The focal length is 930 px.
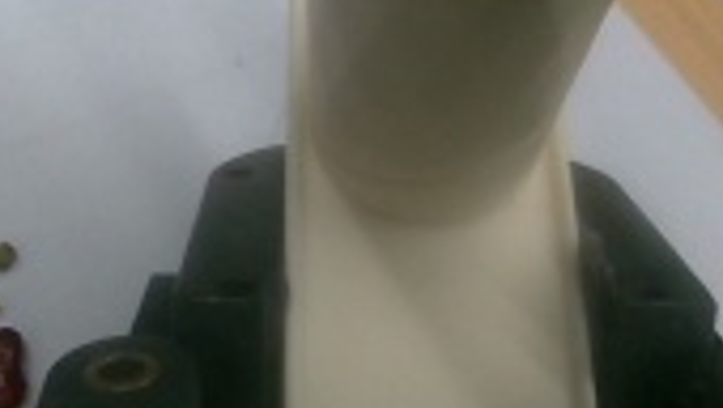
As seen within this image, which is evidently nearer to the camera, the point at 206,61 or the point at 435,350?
the point at 435,350

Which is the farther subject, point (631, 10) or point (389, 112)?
point (631, 10)

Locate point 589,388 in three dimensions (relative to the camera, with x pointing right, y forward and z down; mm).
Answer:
(20, 83, 16)

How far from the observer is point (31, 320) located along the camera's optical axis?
0.182 m

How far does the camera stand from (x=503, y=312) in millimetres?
87

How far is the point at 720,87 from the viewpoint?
0.355 metres

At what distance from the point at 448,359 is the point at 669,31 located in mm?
307

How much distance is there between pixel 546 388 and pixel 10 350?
126mm

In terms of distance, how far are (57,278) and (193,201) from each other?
0.037m

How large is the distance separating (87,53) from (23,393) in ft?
0.284

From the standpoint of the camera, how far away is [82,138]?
20.9 cm

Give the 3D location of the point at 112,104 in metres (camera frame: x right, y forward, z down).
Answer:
(-0.059, 0.217, -0.024)

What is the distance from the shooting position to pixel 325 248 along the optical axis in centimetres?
9.0

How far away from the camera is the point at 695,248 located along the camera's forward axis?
0.921 ft

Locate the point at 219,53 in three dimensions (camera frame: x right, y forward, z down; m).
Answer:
(-0.037, 0.239, -0.039)

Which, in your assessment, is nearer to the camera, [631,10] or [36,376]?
[36,376]

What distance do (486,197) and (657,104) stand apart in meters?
0.237

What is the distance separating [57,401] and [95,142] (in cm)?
14.9

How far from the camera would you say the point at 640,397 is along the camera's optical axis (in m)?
0.081

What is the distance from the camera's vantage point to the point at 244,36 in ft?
0.805

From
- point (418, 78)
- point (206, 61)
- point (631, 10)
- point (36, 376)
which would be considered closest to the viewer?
point (418, 78)

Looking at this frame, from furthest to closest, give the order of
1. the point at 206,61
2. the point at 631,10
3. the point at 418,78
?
the point at 631,10 → the point at 206,61 → the point at 418,78

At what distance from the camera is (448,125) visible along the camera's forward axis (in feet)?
0.272
